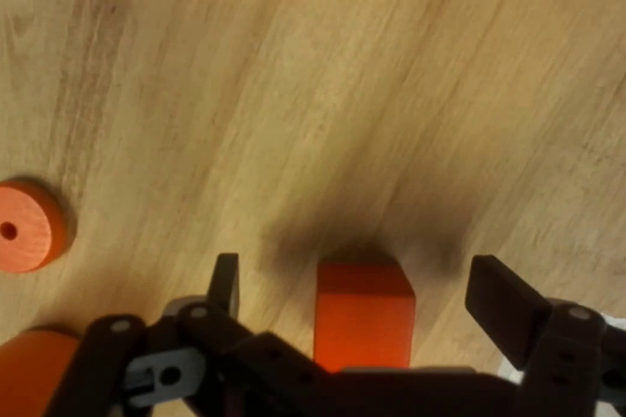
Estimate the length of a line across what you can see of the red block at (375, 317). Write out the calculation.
Real size ≈ 3.3 cm
Opposite edges: (316, 317), (414, 317)
Size in the image = 414 - 316 = 98 px
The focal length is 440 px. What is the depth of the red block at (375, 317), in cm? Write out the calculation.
Distance from the camera = focal length * real size / size in the image = 440 * 3.3 / 98 = 14.8 cm
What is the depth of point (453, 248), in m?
0.168
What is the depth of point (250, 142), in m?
0.165
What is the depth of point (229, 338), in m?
0.102
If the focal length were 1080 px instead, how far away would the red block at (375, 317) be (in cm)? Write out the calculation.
Distance from the camera = focal length * real size / size in the image = 1080 * 3.3 / 98 = 36.4 cm
